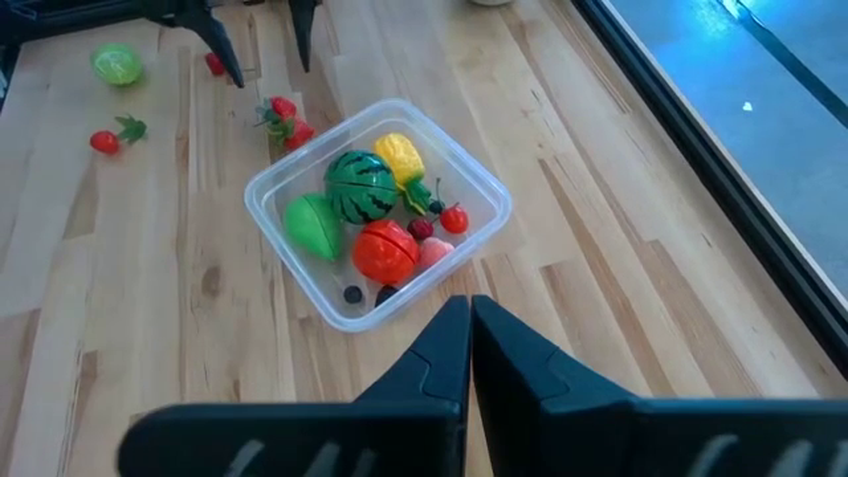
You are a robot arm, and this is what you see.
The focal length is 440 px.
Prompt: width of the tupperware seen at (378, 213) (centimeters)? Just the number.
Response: 20.0

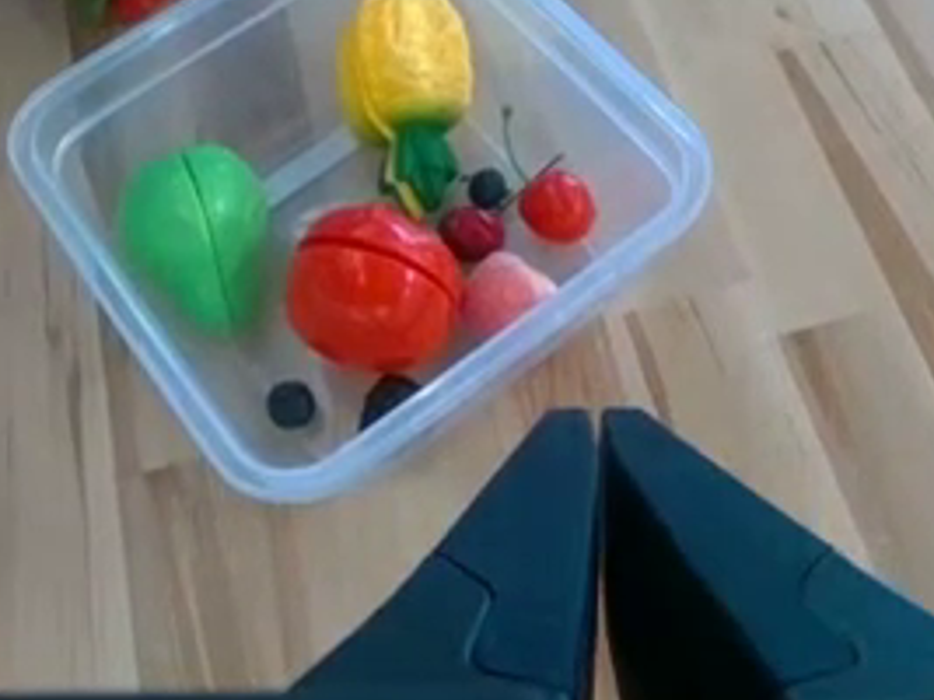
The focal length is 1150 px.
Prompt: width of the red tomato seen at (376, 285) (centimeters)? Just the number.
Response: 5.6

